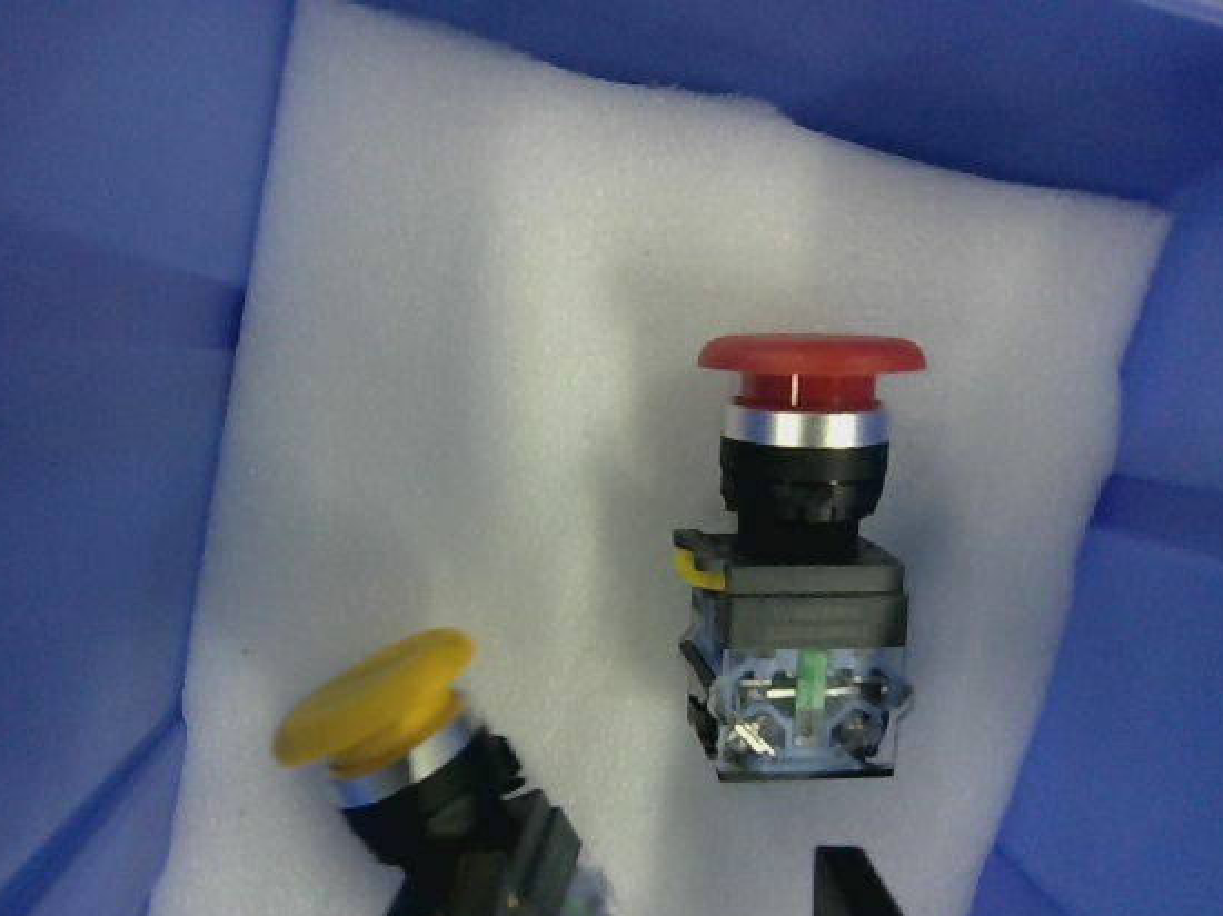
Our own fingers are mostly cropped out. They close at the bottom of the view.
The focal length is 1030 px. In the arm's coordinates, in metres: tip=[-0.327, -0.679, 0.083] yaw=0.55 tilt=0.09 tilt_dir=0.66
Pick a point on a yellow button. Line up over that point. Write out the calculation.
Yellow button: pixel (401, 732)
Spot straight below the gripper: (612, 771)
Offset right in the image ≈ -0.042 m
Offset up in the image ≈ 0.018 m
Image right, in the arm's axes = (cos(yaw), sin(yaw)) = (cos(0.55), sin(0.55)) = (0.853, 0.523)
Image up, in the arm's axes = (-sin(yaw), cos(yaw)) = (-0.523, 0.853)
Move = offset right × image right + offset up × image up = -0.042 × (0.853, 0.523) + 0.018 × (-0.523, 0.853) = (-0.045, -0.007) m
Target = tip + move = (-0.327, -0.679) + (-0.045, -0.007) = (-0.372, -0.686) m
Distance to move = √((-0.045)² + (-0.007)²) = 0.046 m
Lined up before moving (within 0.02 m)? 0.046 ≥ 0.02, so no
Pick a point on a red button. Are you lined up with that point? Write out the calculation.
Red button: pixel (801, 556)
Spot straight below the gripper: (612, 771)
Offset right in the image ≈ 0.033 m
Offset up in the image ≈ 0.049 m
Image right, in the arm's axes = (cos(yaw), sin(yaw)) = (cos(0.55), sin(0.55)) = (0.853, 0.523)
Image up, in the arm's axes = (-sin(yaw), cos(yaw)) = (-0.523, 0.853)
Move = offset right × image right + offset up × image up = 0.033 × (0.853, 0.523) + 0.049 × (-0.523, 0.853) = (0.003, 0.059) m
Target = tip + move = (-0.327, -0.679) + (0.003, 0.059) = (-0.324, -0.620) m
Distance to move = √(0.003² + 0.059²) = 0.059 m
Lined up (within 0.02 m)? 0.059 ≥ 0.02, so no
